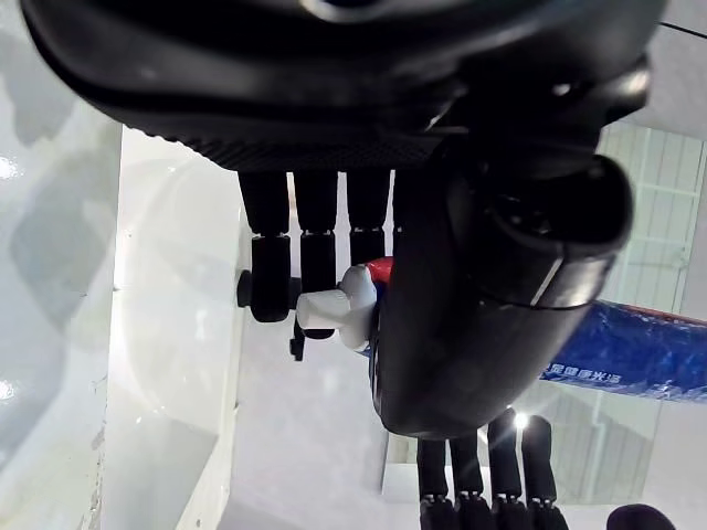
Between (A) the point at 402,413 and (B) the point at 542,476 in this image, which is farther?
(B) the point at 542,476

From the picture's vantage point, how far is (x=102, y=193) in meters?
0.177

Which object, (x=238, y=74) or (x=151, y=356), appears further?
(x=151, y=356)

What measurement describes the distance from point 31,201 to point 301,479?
2.203ft

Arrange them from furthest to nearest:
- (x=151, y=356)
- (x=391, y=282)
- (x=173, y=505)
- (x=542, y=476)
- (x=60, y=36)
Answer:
(x=151, y=356), (x=173, y=505), (x=542, y=476), (x=391, y=282), (x=60, y=36)

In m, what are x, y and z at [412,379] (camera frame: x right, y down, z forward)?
(0.008, 0.019, 0.066)

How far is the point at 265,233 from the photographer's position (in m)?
0.135

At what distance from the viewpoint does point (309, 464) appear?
0.666m

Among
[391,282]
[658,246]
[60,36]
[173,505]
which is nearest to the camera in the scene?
[60,36]

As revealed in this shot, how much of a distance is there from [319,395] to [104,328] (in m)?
0.521

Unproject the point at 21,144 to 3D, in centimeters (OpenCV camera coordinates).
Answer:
(-13.8, -5.5, 13.4)

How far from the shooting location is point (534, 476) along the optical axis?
19.3cm

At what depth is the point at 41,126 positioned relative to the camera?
142 millimetres

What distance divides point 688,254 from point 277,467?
2.931 feet

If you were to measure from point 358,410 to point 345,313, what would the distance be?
0.604 meters

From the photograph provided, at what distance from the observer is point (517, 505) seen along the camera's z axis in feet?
0.613

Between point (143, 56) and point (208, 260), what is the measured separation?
0.506 metres

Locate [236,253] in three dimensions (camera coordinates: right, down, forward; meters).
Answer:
(-0.204, -0.042, 0.526)

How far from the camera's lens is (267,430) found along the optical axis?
65.4cm

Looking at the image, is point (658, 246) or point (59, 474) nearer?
point (59, 474)

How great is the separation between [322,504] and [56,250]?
27.11 inches

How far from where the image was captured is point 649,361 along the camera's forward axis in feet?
0.391

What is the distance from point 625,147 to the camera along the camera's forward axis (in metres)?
0.624
